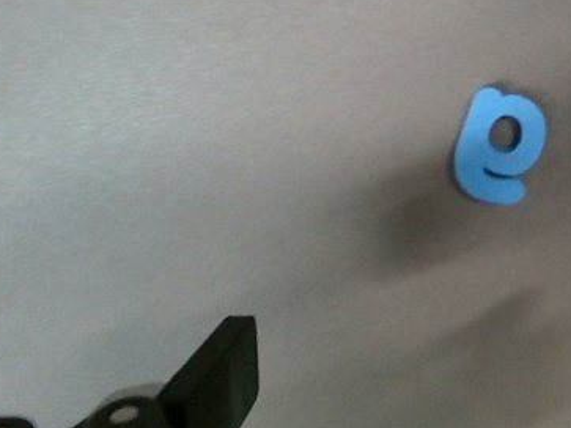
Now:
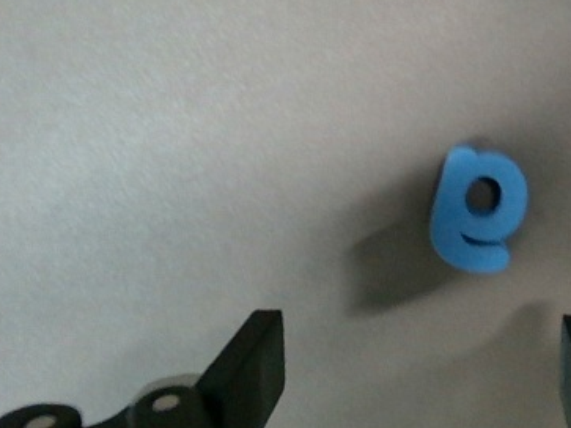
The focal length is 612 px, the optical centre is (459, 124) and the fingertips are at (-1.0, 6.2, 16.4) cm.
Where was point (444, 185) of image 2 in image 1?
[470, 122]
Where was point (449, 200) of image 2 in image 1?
[473, 136]
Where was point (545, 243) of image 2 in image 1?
[557, 180]
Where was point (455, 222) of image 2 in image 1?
[478, 156]
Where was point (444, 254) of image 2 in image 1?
[467, 185]
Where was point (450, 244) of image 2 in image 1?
[473, 176]
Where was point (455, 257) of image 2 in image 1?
[477, 188]
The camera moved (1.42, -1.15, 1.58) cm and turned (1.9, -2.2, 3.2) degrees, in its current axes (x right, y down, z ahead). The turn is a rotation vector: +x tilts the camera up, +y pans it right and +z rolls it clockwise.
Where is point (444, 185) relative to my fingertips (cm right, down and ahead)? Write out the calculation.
In image 1: (470, 122)
Lens distortion: small
Corrected for the turn = (470, 122) rotated by (-1.9, 2.2, -3.2) degrees = (494, 141)
Disparity in x = 494 − 444 = 50 px
Pixels from centre = 494 − 459 = 35 px
Depth = (focal length × move right − pixels from centre × move ahead) / disparity = (612 × 1.42 − 35 × 1.58) / 50 = (869.04 − 55.3) / 50 = 813.74 / 50 = 16.3 cm
Right of the camera = (x − centre x) × depth / focal length = (444 − 459) × 16.3 / 612 = -0.4 cm
Down from the camera = (y − centre y) × depth / focal length = (185 − 124) × 16.3 / 612 = 1.6 cm
From the fingertips = (right, down, depth) − fingertips = (-0.4, 1.6, 16.3) − (-1.0, 6.2, 16.4) = (0.6, -4.6, -0.1) cm
Is that point where the fingertips would close? no
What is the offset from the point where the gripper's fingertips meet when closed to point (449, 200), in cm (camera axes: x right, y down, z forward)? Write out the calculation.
In image 1: (473, 136)
Lens distortion: small
Corrected for the turn = (473, 136) rotated by (-1.9, 2.2, -3.2) degrees = (498, 155)
Disparity in x = 498 − 449 = 49 px
Pixels from centre = 498 − 459 = 39 px
Depth = (focal length × move right − pixels from centre × move ahead) / disparity = (612 × 1.42 − 39 × 1.58) / 49 = (869.04 − 61.62) / 49 = 807.42 / 49 = 16.5 cm
Right of the camera = (x − centre x) × depth / focal length = (449 − 459) × 16.5 / 612 = -0.3 cm
Down from the camera = (y − centre y) × depth / focal length = (200 − 124) × 16.5 / 612 = 2.0 cm
From the fingertips = (right, down, depth) − fingertips = (-0.3, 2.0, 16.5) − (-1.0, 6.2, 16.4) = (0.7, -4.2, 0.1) cm
Is that point where the fingertips would close? no
